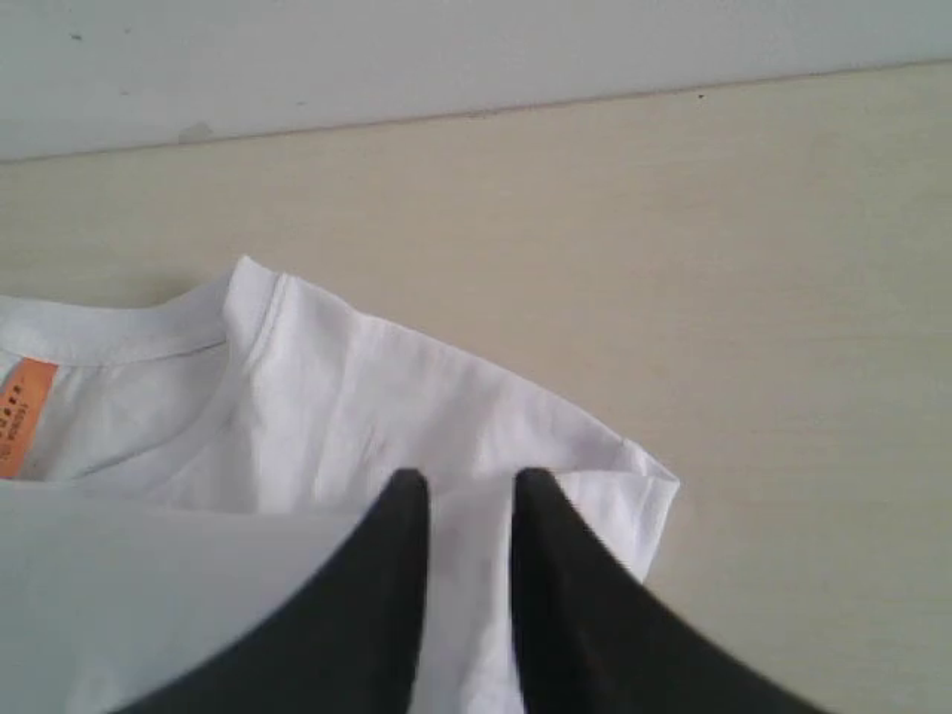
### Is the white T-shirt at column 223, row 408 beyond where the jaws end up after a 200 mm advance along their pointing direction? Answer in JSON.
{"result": false}

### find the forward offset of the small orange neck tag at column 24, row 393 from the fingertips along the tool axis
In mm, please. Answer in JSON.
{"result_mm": 170}

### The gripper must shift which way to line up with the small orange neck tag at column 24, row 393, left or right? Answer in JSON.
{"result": "left"}

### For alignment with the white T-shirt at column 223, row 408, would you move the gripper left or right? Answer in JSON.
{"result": "left"}

